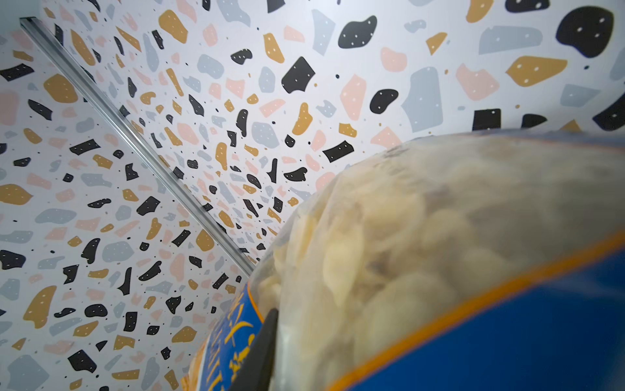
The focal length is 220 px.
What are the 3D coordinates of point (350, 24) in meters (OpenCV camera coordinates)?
(0.051, -0.189, 0.262)

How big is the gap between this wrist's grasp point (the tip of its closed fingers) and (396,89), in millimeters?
277

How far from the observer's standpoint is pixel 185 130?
0.520 m

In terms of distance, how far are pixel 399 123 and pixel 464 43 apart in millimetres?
99

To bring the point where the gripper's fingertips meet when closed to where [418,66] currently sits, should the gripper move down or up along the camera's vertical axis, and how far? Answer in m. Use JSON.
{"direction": "up", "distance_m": 0.188}

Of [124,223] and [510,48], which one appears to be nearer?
[510,48]

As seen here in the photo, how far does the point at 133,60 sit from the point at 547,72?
2.170 ft

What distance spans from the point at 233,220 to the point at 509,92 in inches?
25.14

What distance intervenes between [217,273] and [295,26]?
69.0cm

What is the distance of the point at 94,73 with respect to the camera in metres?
0.540

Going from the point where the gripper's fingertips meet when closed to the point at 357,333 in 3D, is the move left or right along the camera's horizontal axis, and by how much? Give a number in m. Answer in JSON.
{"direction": "right", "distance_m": 0.017}

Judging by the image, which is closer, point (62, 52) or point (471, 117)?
point (471, 117)

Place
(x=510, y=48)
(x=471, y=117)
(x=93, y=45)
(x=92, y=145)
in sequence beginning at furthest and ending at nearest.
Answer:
1. (x=92, y=145)
2. (x=93, y=45)
3. (x=471, y=117)
4. (x=510, y=48)

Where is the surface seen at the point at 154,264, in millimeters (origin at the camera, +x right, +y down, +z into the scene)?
(-428, 184, 615)

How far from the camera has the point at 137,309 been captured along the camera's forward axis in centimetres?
57.4

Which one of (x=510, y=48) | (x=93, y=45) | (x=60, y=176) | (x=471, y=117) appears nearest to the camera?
(x=510, y=48)

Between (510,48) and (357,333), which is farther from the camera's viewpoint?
(510,48)

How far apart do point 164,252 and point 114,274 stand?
0.375 ft

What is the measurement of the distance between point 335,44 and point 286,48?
0.239 feet

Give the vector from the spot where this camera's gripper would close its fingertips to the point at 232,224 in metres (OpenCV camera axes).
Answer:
(-0.230, 0.038, 0.586)

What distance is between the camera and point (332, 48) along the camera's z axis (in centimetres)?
28.5

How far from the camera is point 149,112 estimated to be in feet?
1.764

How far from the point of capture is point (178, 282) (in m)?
0.648

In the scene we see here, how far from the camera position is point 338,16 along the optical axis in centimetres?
26.4

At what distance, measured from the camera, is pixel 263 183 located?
1.648 feet

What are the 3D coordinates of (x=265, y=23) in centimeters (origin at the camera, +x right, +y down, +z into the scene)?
(-5.9, -22.2, 30.6)

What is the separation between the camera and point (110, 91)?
1.821 ft
